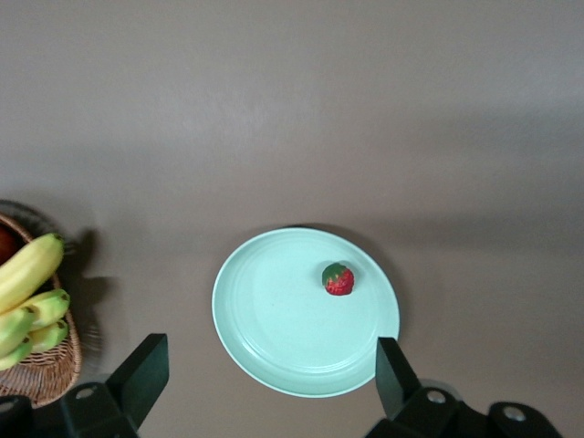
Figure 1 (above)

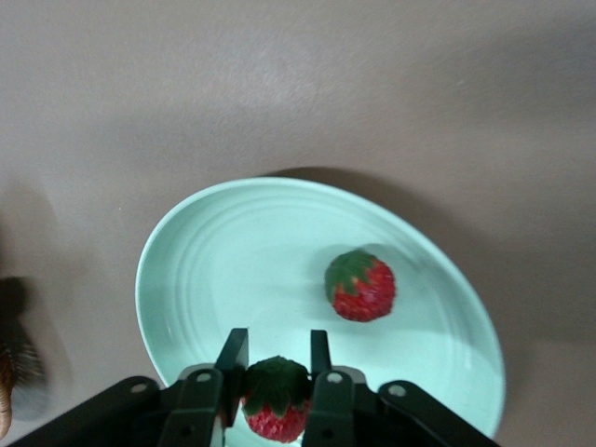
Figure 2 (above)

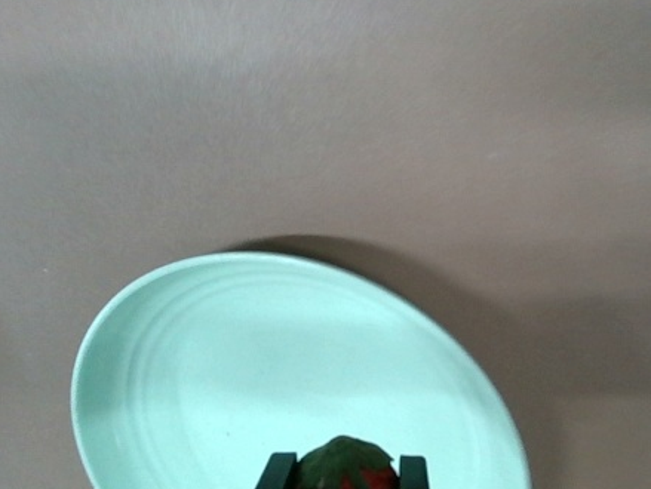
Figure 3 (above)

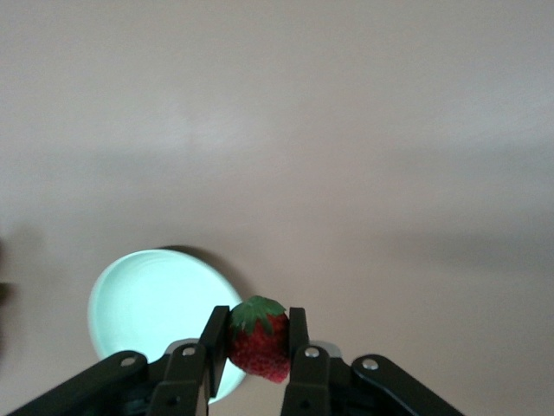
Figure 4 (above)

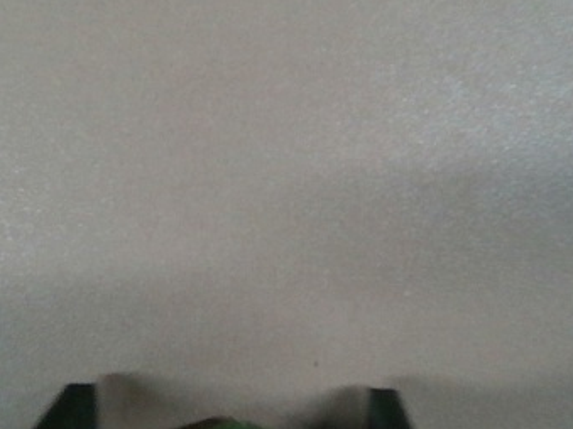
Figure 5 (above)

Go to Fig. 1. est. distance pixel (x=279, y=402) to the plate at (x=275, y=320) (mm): 119
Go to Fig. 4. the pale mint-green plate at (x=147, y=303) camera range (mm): 408
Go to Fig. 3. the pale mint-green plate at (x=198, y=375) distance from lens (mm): 261
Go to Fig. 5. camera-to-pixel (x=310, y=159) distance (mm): 158
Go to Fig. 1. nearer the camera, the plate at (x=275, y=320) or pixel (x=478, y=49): pixel (x=478, y=49)
